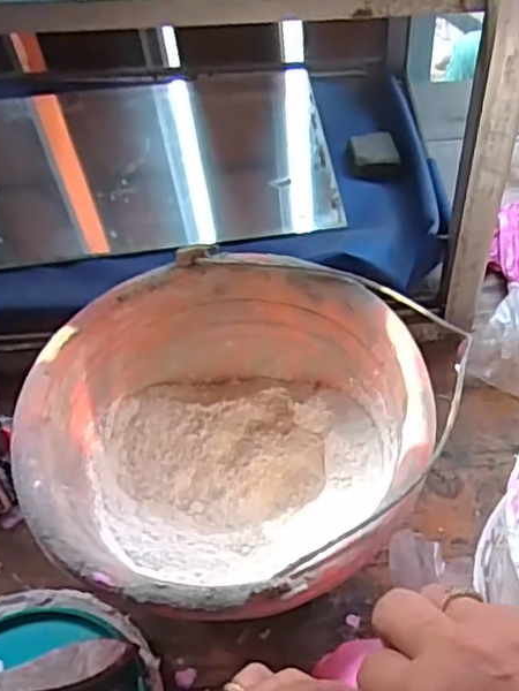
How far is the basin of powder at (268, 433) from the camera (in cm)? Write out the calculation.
Opposite edges: (11, 433), (450, 433)
Actual size ~ 29.1 cm
Size in pixels = 450 - 11 = 439 px
Focal length ~ 730 px
Depth = focal length * actual size / size in pixels = 730 * 29.1 / 439 = 48.4 cm
